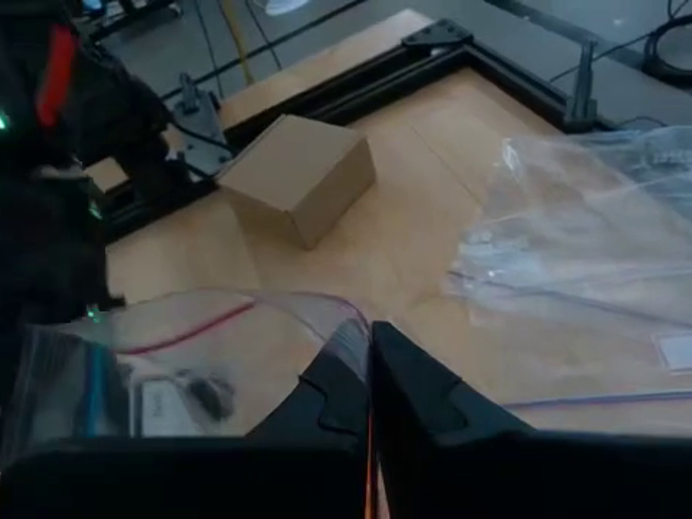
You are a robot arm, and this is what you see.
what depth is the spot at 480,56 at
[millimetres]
508
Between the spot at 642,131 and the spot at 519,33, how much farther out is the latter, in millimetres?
1520
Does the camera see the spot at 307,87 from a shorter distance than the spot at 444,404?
No
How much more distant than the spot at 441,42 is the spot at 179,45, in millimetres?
2052
